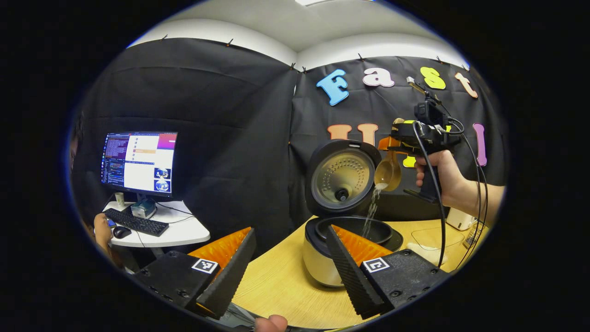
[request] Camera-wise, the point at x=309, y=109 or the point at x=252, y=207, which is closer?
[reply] The point at x=252, y=207, by the look of it.
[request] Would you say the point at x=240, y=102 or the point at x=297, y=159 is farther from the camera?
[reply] The more distant is the point at x=297, y=159.
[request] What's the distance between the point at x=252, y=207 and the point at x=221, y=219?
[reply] Somewhere around 22.0 cm.
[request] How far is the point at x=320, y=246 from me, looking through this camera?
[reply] I'd say 23.7 cm.
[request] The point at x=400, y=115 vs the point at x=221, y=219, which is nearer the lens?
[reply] The point at x=400, y=115.
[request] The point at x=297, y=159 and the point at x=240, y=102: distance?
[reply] About 56.1 cm.
